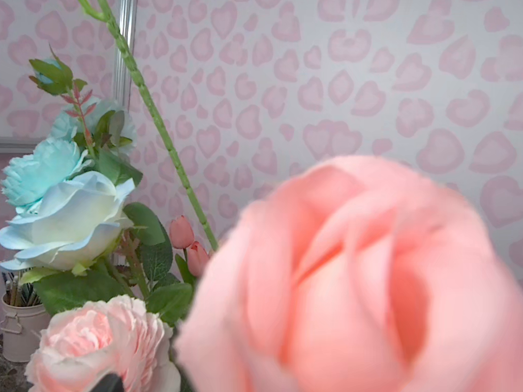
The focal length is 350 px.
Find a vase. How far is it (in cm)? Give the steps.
Pixel: (26, 320)
Edge pixels: (19, 363), (26, 307)
Apparent size = √((26 - 19)² + (363 - 307)²) = 56 px
Real size ≈ 11.3 cm
Distance from the camera = focal length · real size / apparent size = 350 · 11.3 / 56 = 70.6 cm
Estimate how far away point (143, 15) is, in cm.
91.8
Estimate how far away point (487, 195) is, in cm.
56.3
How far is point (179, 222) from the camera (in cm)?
50.2
